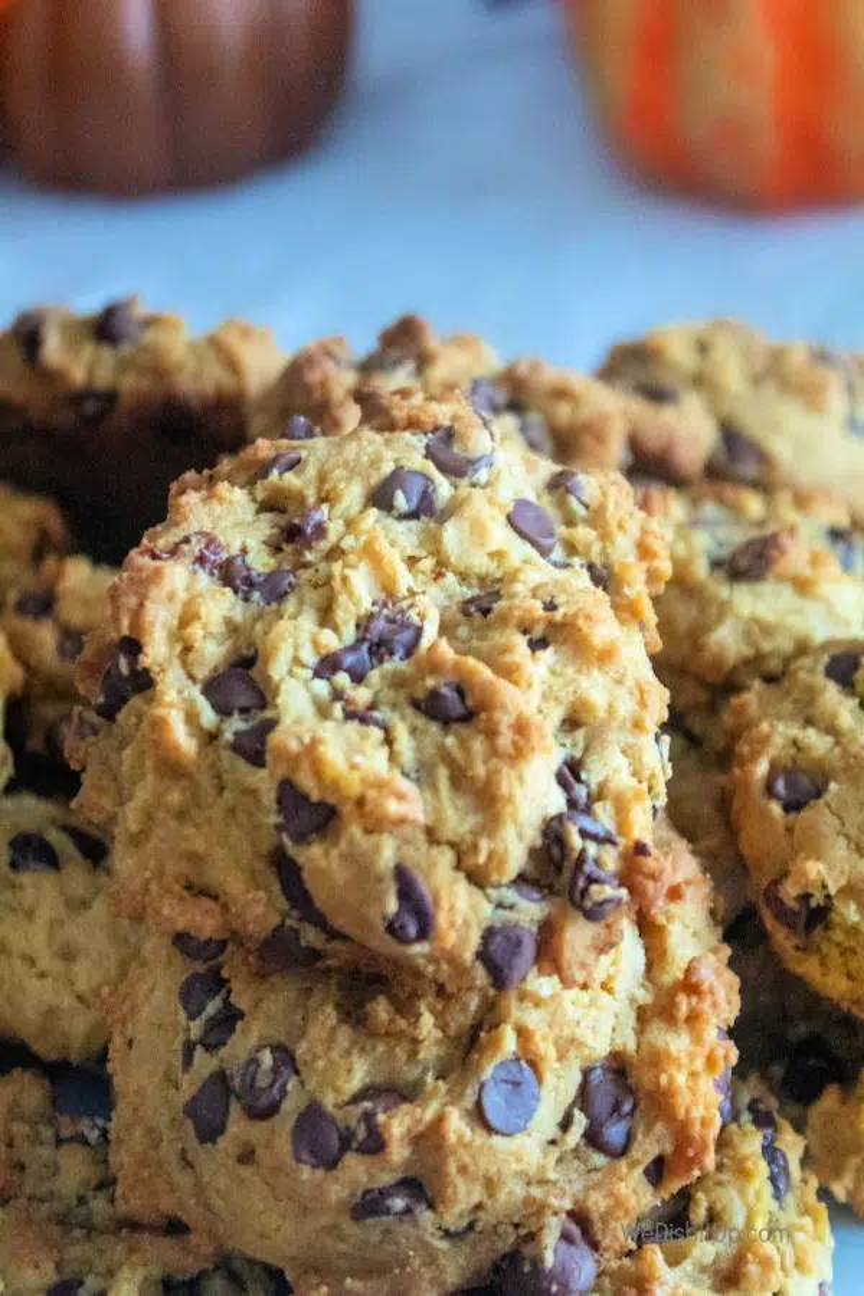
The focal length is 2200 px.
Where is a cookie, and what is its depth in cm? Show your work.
Location: (380, 697)
Opposite edges: (82, 805), (666, 572)
Size in pixels = √((666 − 82)² + (805 − 572)²) = 629 px
Physical size ≈ 6.7 cm
Distance from the camera = focal length × physical size / size in pixels = 2200 × 6.7 / 629 = 23.4 cm
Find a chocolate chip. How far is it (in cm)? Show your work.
Location: (606, 1109)
Opposite edges: (602, 1063), (612, 1155)
Size in pixels = √((612 − 602)² + (1155 − 1063)²) = 93 px
Physical size ≈ 1.0 cm
Distance from the camera = focal length × physical size / size in pixels = 2200 × 1.0 / 93 = 23.7 cm
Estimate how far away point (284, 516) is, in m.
0.251
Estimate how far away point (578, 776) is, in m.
0.231
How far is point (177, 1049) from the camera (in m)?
0.245
